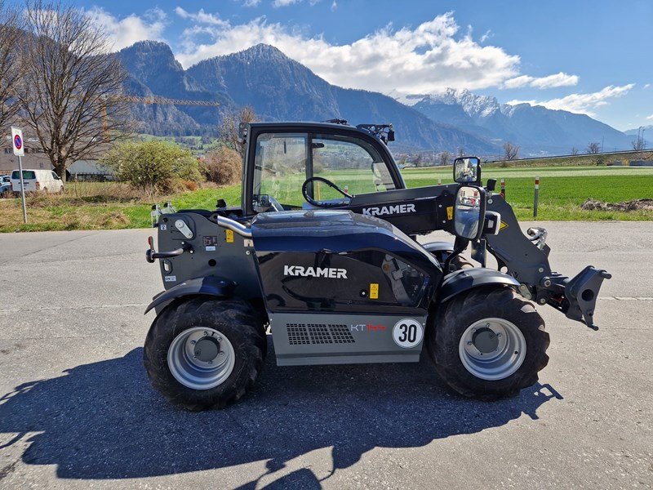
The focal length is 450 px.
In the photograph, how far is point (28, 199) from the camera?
19.6 m

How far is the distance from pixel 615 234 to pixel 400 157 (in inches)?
321

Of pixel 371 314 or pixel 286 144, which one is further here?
pixel 286 144

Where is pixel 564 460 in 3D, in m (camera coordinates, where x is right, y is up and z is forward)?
(1.48, -1.34, 2.79)

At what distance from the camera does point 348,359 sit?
3473 millimetres

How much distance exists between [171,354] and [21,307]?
13.7ft

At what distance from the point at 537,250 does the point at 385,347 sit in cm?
203

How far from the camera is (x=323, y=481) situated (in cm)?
263

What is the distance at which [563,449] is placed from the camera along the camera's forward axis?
289 cm

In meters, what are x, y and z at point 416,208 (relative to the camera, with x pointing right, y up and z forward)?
(0.89, 0.36, 4.43)

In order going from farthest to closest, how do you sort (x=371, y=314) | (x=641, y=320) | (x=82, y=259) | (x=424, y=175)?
(x=424, y=175)
(x=82, y=259)
(x=641, y=320)
(x=371, y=314)

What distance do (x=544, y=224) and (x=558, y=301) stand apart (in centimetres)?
1002

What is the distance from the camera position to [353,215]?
397 centimetres

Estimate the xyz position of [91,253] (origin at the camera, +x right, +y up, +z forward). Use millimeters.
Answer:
(-5360, -196, 10219)

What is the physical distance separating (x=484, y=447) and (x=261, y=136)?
3386 millimetres

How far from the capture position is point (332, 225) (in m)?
3.49

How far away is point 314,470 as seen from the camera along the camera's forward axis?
107 inches

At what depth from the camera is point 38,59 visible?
25.9m

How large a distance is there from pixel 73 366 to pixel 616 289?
7.13 metres

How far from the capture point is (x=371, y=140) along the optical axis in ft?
15.8

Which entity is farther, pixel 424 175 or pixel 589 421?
pixel 424 175

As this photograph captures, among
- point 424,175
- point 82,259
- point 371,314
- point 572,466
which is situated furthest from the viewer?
point 424,175
